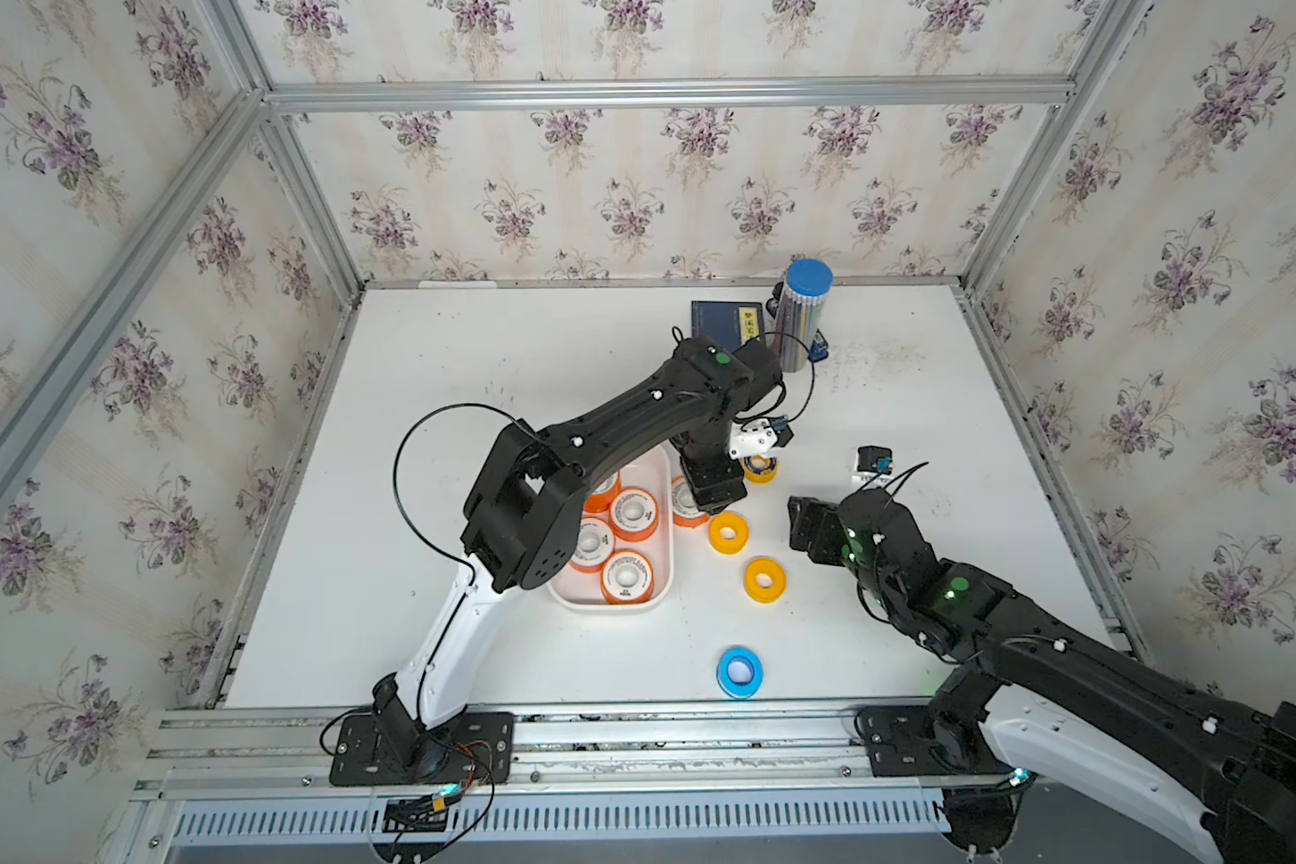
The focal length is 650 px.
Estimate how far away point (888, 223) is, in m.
1.199
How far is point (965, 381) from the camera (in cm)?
110.6
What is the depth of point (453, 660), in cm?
60.2
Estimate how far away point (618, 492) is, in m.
0.923
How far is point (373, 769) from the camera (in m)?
0.735
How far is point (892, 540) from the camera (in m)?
0.617
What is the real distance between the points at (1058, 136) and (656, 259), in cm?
67.9
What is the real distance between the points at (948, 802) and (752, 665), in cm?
24.7
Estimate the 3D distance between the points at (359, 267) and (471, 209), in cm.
26.5
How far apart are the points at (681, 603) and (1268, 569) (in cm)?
66.7
